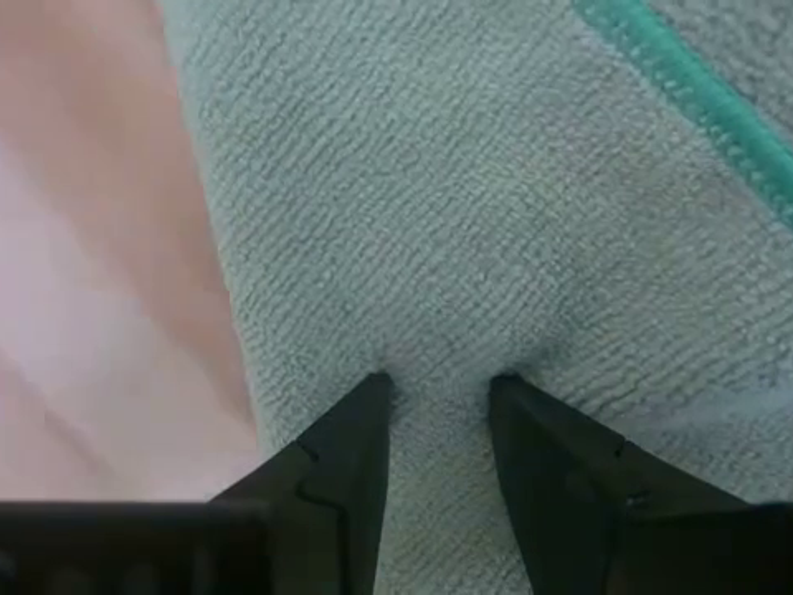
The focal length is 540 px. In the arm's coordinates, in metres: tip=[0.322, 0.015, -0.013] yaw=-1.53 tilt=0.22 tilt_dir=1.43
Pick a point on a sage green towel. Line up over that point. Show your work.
Sage green towel: pixel (436, 357)
Going straight down, the gripper lands at: (442, 393)
Offset right in the image ≈ -0.001 m
Offset up in the image ≈ 0.008 m
Image right, in the arm's axes = (cos(yaw), sin(yaw)) = (cos(-1.53), sin(-1.53)) = (0.041, -0.999)
Image up, in the arm's axes = (-sin(yaw), cos(yaw)) = (0.999, 0.041)
Move = offset right × image right + offset up × image up = -0.001 × (0.041, -0.999) + 0.008 × (0.999, 0.041) = (0.008, 0.001) m
Target = tip + move = (0.322, 0.015) + (0.008, 0.001) = (0.330, 0.016) m
Distance to move = √(0.008² + 0.001²) = 0.008 m
Lined up before the move (within 0.02 m)? 0.008 < 0.02, so yes
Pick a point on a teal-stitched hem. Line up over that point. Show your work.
Teal-stitched hem: pixel (734, 141)
Going straight down, the gripper lands at: (442, 393)
Offset right in the image ≈ 0.045 m
Offset up in the image ≈ 0.049 m
Image right, in the arm's axes = (cos(yaw), sin(yaw)) = (cos(-1.53), sin(-1.53)) = (0.041, -0.999)
Image up, in the arm's axes = (-sin(yaw), cos(yaw)) = (0.999, 0.041)
Move = offset right × image right + offset up × image up = 0.045 × (0.041, -0.999) + 0.049 × (0.999, 0.041) = (0.051, -0.043) m
Target = tip + move = (0.322, 0.015) + (0.051, -0.043) = (0.373, -0.028) m
Distance to move = √(0.051² + (-0.043)²) = 0.067 m
Lined up before the move (within 0.02 m)? 0.067 ≥ 0.02, so no
